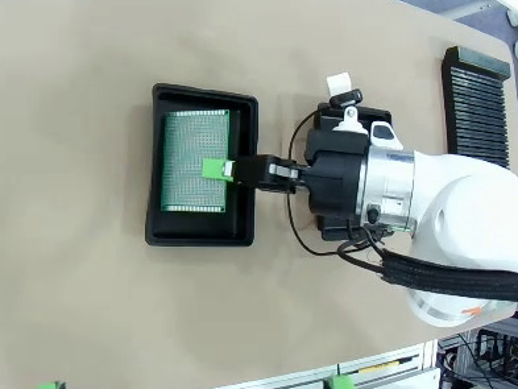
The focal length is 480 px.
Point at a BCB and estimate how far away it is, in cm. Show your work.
Position in the image: (193, 157)
Opposite edges: (193, 211), (197, 111)
Span in pixels = sqrt((197 - 193)^2 + (211 - 111)^2) = 100 px
True span ≈ 12.7 cm
Distance = focal length * true span / span in pixels = 480 * 12.7 / 100 = 61.0 cm
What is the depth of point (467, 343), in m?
1.883
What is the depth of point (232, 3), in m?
0.587
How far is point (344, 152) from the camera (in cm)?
46.7
